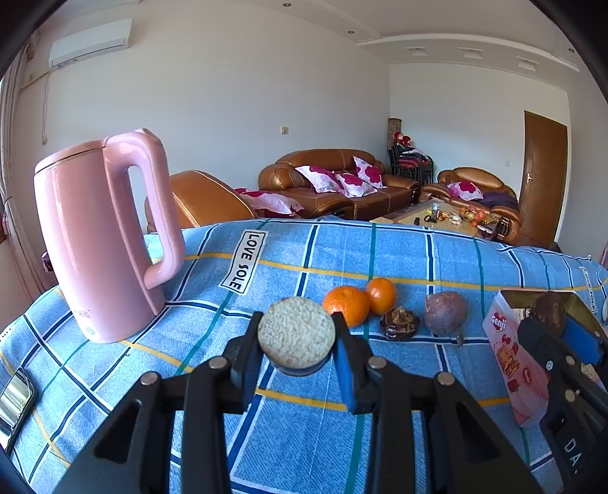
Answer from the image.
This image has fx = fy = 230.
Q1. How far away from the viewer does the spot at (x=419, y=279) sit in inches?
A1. 10.1 inches

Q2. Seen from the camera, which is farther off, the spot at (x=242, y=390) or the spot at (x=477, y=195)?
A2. the spot at (x=477, y=195)

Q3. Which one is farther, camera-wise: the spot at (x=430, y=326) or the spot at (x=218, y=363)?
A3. the spot at (x=430, y=326)

